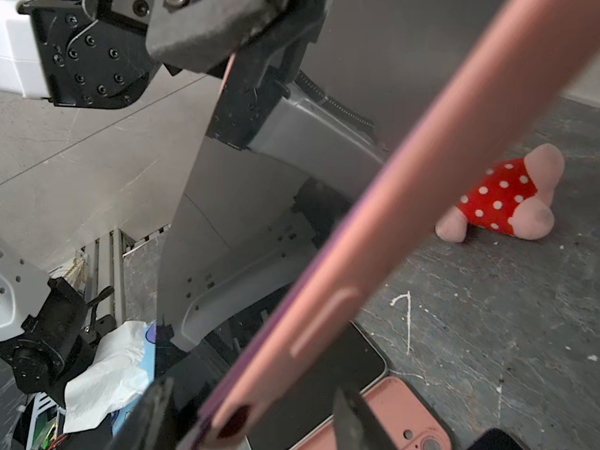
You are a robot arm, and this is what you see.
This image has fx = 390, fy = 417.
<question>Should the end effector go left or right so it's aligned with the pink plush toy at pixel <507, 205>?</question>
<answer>To line up with the pink plush toy at pixel <507, 205>, the gripper must shift right.</answer>
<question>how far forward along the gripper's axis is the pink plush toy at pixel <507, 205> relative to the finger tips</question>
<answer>The gripper's remaining advance to be level with the pink plush toy at pixel <507, 205> is 0.291 m.</answer>
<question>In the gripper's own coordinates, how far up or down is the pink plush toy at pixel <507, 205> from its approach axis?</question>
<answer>The up/down offset of the pink plush toy at pixel <507, 205> from the tool axis, in the gripper's own frame, is 0.120 m down.</answer>
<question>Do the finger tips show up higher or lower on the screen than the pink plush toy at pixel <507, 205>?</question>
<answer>In the image, the finger tips appear lower than the pink plush toy at pixel <507, 205>.</answer>
